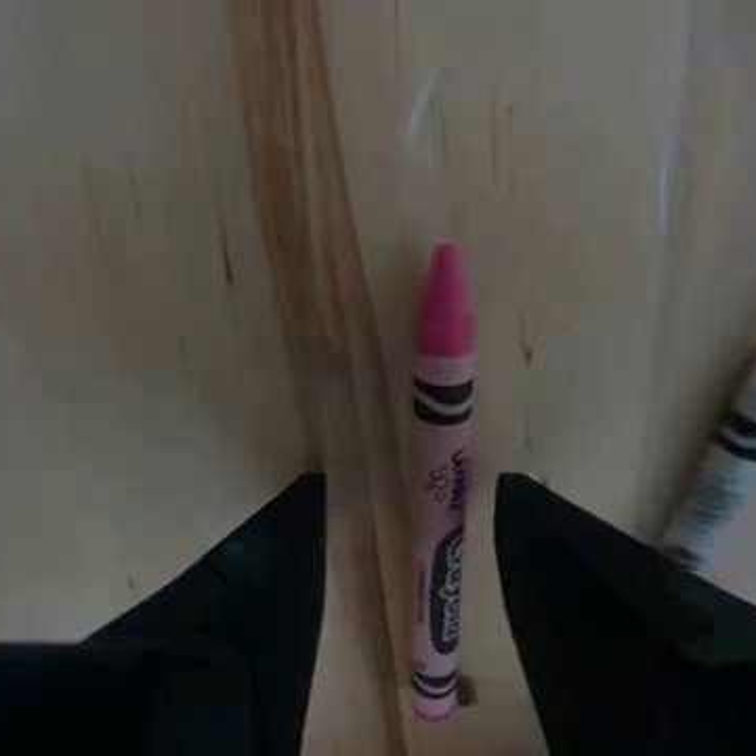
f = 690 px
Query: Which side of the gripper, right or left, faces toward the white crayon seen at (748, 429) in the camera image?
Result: right
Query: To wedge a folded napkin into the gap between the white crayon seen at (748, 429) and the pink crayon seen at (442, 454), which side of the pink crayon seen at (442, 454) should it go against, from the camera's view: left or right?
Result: right
